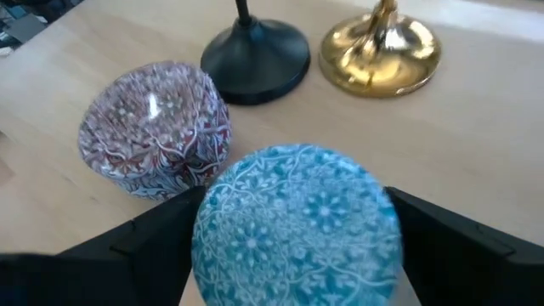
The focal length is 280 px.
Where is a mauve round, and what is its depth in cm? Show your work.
Location: (157, 127)
Edges: (93, 170), (219, 96)
Size in the image = √((219 - 93)² + (170 - 96)²) = 146 px
True size ≈ 5.7 cm
Distance from the camera = focal length × true size / size in the image = 280 × 5.7 / 146 = 10.9 cm
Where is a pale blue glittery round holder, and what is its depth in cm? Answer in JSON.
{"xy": [297, 224], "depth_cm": 7.7}
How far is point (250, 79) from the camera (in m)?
0.153
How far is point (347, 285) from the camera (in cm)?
7.0
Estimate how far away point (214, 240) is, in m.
0.079
